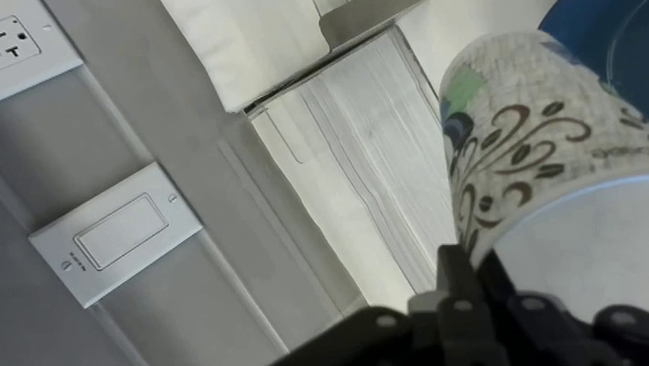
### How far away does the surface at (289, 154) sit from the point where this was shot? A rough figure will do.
around 18 in

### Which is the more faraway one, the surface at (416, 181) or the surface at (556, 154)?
the surface at (416, 181)

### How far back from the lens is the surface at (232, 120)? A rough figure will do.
around 22 in

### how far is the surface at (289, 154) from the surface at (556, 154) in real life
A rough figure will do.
around 13 in

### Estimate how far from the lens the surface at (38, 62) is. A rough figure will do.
around 19 in

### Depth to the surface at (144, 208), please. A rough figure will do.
around 19 in

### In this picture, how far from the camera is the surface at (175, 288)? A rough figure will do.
around 20 in

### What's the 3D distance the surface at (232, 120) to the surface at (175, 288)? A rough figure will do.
around 7 in

